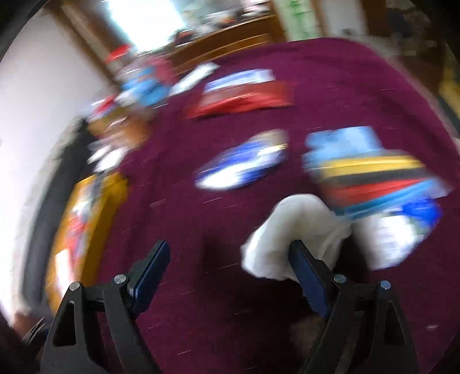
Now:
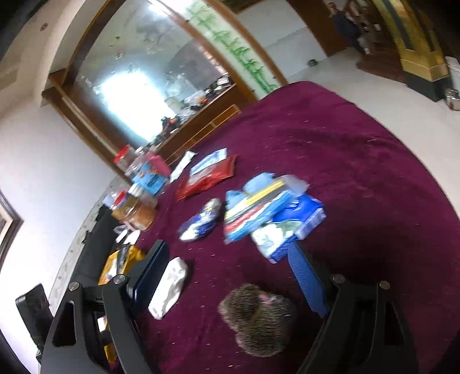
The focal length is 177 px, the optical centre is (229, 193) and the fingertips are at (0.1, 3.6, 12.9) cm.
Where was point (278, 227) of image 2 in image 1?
[407, 224]
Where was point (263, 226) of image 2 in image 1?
[390, 215]
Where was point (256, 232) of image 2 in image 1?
[382, 220]
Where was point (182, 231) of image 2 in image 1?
[206, 173]
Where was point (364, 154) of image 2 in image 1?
[455, 172]
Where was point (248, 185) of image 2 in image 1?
[346, 134]
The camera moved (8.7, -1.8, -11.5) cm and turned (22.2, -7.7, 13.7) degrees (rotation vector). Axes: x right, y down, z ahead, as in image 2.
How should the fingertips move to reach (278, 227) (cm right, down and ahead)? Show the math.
Same point in image 1: (407, 224)
Lens distortion: too large to triangulate
Depth by eye ≈ 16.5 cm
Right of the camera ≈ 4.8 cm
Down from the camera ≈ 3.3 cm
From the fingertips = (right, down, depth) - fingertips = (4.8, 3.3, 16.5) - (0.1, 3.6, 12.9) = (4.7, -0.3, 3.6) cm
Is that point where the fingertips would close? no
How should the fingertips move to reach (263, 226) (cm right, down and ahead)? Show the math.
Same point in image 1: (390, 215)
Lens distortion: too large to triangulate
Depth by eye ≈ 17.9 cm
Right of the camera = (x - centre x) * depth / focal length = (263 - 229) * 17.9 / 177 = 3.4 cm
Down from the camera = (y - centre y) * depth / focal length = (226 - 193) * 17.9 / 177 = 3.3 cm
From the fingertips = (right, down, depth) - fingertips = (3.4, 3.3, 17.9) - (0.1, 3.6, 12.9) = (3.3, -0.3, 5.0) cm
Is that point where the fingertips would close? no
